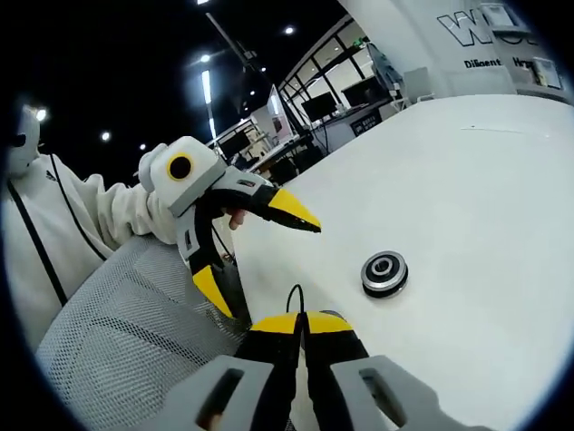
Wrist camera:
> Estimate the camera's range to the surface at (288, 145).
744 mm.
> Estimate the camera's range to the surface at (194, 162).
175 mm.
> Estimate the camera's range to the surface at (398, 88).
1709 mm.
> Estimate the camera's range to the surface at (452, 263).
117 mm.
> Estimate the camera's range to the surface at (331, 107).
2524 mm.
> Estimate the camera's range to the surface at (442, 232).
149 mm.
